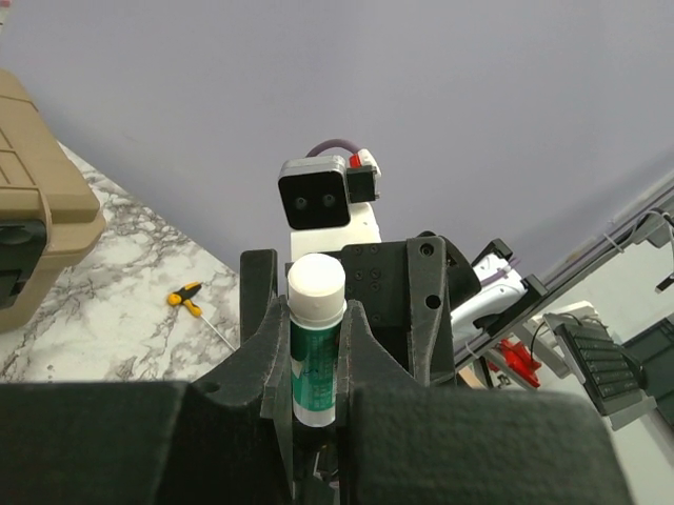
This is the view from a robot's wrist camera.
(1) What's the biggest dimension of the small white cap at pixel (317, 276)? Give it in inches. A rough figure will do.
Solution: It comes to about 1 in.
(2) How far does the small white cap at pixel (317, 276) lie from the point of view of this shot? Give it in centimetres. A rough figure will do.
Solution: About 12 cm.
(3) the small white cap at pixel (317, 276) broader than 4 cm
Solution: No
